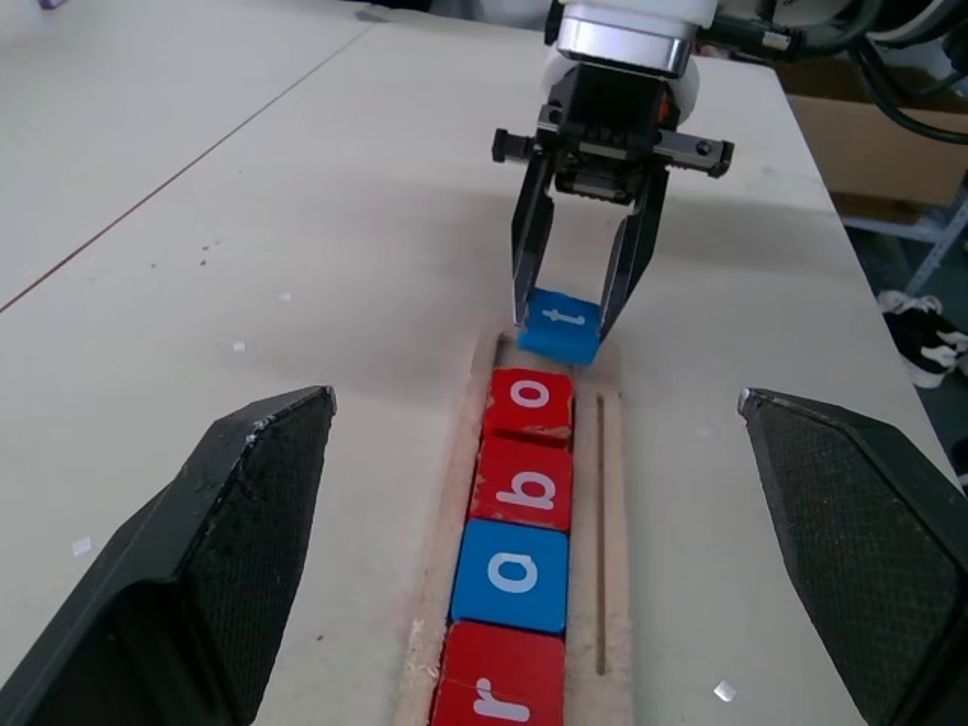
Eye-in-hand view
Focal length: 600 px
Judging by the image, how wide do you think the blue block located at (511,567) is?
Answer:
About 31mm
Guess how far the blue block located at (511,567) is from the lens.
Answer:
About 172mm
